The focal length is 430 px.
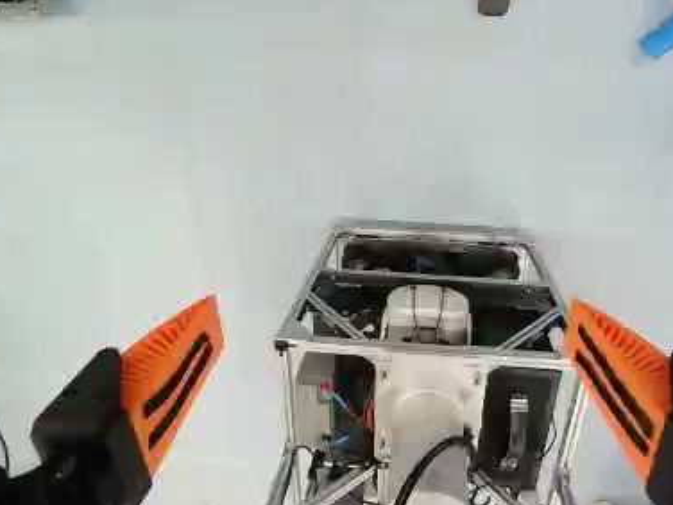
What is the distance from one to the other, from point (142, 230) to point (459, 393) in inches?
43.95

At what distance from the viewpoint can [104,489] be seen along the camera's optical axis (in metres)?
0.119

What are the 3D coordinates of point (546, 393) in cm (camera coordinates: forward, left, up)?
(73.3, -37.4, -25.0)

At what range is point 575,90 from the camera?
969 mm

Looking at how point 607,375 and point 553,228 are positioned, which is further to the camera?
point 553,228

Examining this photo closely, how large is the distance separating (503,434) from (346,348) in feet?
1.196

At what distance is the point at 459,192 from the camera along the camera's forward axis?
115.6cm

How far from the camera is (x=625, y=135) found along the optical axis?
989 mm

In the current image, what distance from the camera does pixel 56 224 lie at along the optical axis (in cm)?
148.5

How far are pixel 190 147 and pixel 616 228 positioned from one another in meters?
1.238

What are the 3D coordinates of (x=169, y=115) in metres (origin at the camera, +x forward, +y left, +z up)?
(1.238, 0.463, 0.388)

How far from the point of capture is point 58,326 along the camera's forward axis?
1683mm

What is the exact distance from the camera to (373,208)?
1.234m

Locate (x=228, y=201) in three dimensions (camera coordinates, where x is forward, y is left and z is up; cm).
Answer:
(132.2, 31.7, 15.6)

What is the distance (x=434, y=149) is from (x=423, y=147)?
30 millimetres

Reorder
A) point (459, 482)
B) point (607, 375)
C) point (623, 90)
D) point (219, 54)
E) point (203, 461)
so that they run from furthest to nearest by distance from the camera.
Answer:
point (203, 461), point (219, 54), point (623, 90), point (459, 482), point (607, 375)

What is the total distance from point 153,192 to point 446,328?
0.998 meters

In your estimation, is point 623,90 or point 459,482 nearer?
point 459,482

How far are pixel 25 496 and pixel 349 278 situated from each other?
77.8cm

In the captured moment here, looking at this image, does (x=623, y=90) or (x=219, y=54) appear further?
(x=219, y=54)

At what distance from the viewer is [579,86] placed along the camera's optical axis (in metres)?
0.964

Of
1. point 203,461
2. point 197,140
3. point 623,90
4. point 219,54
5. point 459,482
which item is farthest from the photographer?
point 203,461

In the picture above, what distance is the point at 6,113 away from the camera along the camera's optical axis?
1341mm
